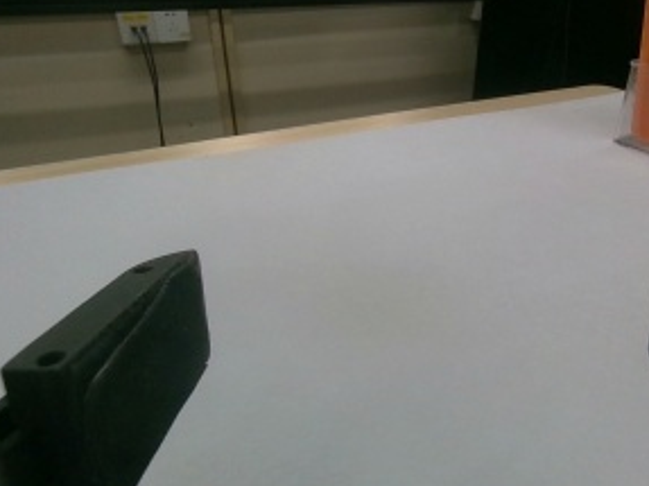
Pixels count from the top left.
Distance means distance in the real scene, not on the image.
The Euclidean distance from the spot at pixel (127, 44) to the spot at pixel (102, 383) measures 140.3 cm.
Judging by eye, the spot at pixel (433, 410) is 18.6 cm from the camera.
Of the spot at pixel (127, 44) and the spot at pixel (102, 383), the one with the larger depth is the spot at pixel (127, 44).
The distance between the camera and the spot at pixel (351, 5) comes out to 148.4 cm.
The distance of the spot at pixel (351, 5) from the spot at pixel (509, 12) is about 47.3 cm.
